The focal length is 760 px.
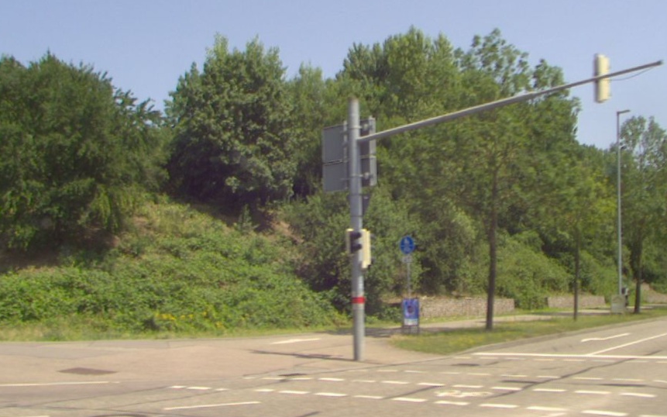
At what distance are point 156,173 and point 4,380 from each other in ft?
80.6

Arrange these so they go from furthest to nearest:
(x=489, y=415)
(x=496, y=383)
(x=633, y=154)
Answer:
(x=633, y=154), (x=496, y=383), (x=489, y=415)

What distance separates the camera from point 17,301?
26676 millimetres

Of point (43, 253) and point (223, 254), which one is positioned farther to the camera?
point (223, 254)

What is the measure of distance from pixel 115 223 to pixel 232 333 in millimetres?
7889

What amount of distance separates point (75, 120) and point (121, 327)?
29.1ft

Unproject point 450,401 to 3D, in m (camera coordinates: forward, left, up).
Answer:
(10.71, -1.68, -2.65)

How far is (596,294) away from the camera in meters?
69.6

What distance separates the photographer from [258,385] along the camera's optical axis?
13139 millimetres

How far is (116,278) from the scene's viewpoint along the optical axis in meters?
29.5

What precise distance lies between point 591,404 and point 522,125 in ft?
65.7

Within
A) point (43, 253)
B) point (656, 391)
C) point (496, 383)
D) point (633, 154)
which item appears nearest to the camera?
point (656, 391)

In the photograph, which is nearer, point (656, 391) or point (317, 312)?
point (656, 391)

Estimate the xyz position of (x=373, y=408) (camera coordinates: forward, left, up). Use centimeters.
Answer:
(1003, -54, -258)

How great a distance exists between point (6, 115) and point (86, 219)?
17.2ft

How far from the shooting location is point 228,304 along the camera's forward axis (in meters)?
28.7

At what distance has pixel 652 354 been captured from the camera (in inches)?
744

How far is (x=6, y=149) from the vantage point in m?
30.0

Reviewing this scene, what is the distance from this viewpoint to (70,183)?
30.2 m

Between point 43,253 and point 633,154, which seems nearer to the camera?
point 43,253

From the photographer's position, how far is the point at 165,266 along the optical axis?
30.9m

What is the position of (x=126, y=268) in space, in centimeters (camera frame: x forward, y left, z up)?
(3013, 826, -230)

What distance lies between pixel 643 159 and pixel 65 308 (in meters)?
31.6
